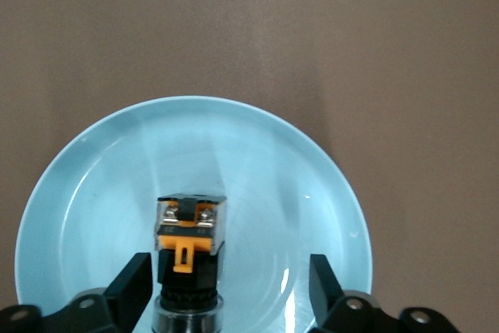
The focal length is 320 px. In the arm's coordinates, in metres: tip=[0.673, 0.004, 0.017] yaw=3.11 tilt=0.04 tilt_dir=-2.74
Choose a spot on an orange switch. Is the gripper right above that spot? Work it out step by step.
Orange switch: at (189, 262)
Spot straight below the gripper: (231, 261)
Gap right in the picture ≈ -0.018 m
Gap up in the picture ≈ 0.012 m
Picture right, in the arm's axes = (cos(yaw), sin(yaw)) = (cos(3.11), sin(3.11)) = (-1.000, 0.032)
Picture up, in the arm's axes = (-sin(yaw), cos(yaw)) = (-0.032, -1.000)
Move = gap right × picture right + gap up × picture up = -0.018 × (-1.000, 0.032) + 0.012 × (-0.032, -1.000) = (0.018, -0.013) m
Goal = tip + move = (0.673, 0.004) + (0.018, -0.013) = (0.691, -0.009) m
Length of the move = √(0.018² + (-0.013)²) = 0.022 m
Lined up (within 0.02 m)? 0.022 ≥ 0.02, so no
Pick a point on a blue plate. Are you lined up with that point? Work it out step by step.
Blue plate: at (98, 176)
Spot straight below the gripper: (231, 261)
Gap right in the picture ≈ -0.071 m
Gap up in the picture ≈ 0.051 m
Picture right, in the arm's axes = (cos(yaw), sin(yaw)) = (cos(3.11), sin(3.11)) = (-1.000, 0.032)
Picture up, in the arm's axes = (-sin(yaw), cos(yaw)) = (-0.032, -1.000)
Move = gap right × picture right + gap up × picture up = -0.071 × (-1.000, 0.032) + 0.051 × (-0.032, -1.000) = (0.069, -0.053) m
Goal = tip + move = (0.673, 0.004) + (0.069, -0.053) = (0.742, -0.049) m
Length of the move = √(0.069² + (-0.053)²) = 0.087 m
Lined up (within 0.02 m)? 0.087 ≥ 0.02, so no
